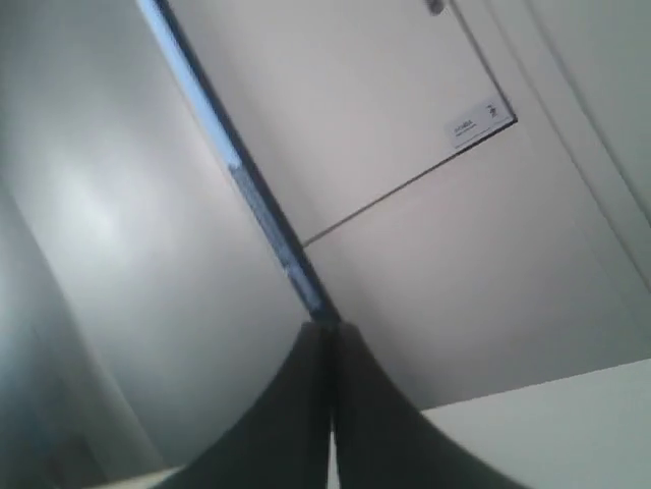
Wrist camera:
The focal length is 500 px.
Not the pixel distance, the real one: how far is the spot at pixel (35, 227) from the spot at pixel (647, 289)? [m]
2.5
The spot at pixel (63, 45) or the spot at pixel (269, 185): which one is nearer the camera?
spot at pixel (269, 185)
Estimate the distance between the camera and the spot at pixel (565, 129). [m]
1.1
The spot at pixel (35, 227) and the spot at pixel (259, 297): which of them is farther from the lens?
spot at pixel (35, 227)
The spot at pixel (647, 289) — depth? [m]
1.1
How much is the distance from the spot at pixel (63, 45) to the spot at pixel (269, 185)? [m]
1.0
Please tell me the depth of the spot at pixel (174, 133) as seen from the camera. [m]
1.7
